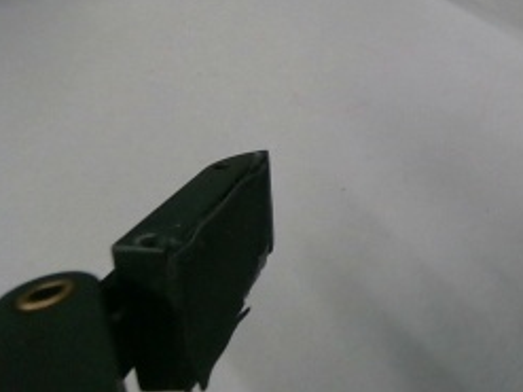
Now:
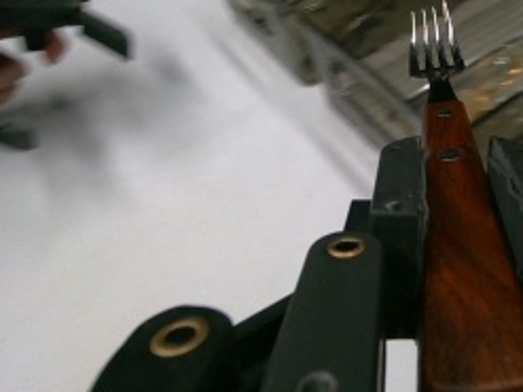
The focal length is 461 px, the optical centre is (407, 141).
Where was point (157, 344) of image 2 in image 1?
on the gripper
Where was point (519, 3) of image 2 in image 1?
out of view
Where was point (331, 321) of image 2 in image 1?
on the gripper
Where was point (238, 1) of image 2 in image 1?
out of view
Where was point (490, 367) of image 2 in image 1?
out of view
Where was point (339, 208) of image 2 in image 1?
out of view
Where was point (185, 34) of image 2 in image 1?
out of view
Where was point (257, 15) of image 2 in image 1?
out of view
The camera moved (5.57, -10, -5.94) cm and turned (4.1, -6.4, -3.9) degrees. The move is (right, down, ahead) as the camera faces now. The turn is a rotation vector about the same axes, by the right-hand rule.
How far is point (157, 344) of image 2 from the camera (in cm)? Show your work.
Same point in image 1: it moves with the camera, so can't triangulate
Depth ≈ 5.5 cm
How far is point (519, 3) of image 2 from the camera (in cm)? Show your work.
Same point in image 1: out of view, so can't triangulate
Depth ≈ 41.6 cm
